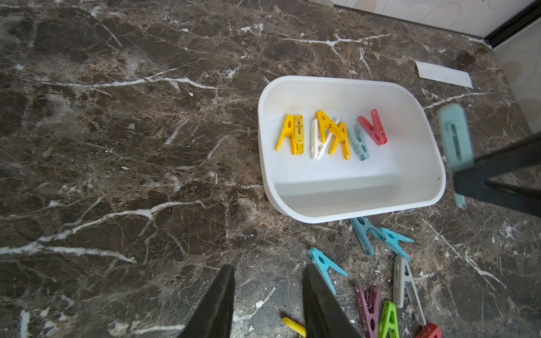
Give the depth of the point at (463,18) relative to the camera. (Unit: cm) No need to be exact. 49 cm.
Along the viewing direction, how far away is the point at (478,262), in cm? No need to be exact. 30 cm.
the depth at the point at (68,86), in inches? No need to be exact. 9 in.
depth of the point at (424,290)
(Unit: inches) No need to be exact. 11 in.
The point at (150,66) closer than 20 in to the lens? Yep.
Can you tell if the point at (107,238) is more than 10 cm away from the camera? Yep.
